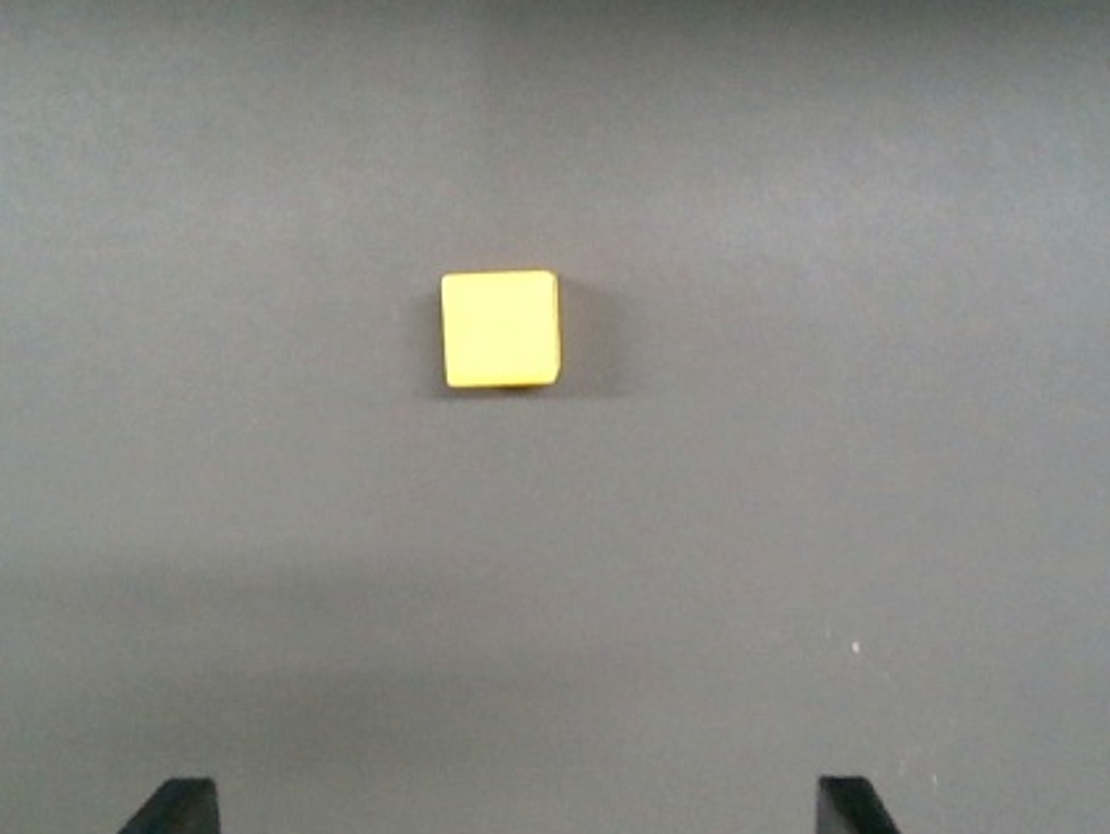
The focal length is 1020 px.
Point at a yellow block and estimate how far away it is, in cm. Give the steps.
Position in the image: (501, 332)
Endpoints: (445, 328), (558, 328)
Apparent size = 558 - 445 = 113 px
Real size: about 5.2 cm
Distance from the camera = focal length * real size / apparent size = 1020 * 5.2 / 113 = 46.9 cm
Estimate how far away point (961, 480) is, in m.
0.516
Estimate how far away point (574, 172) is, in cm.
50.3
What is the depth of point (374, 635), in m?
0.537
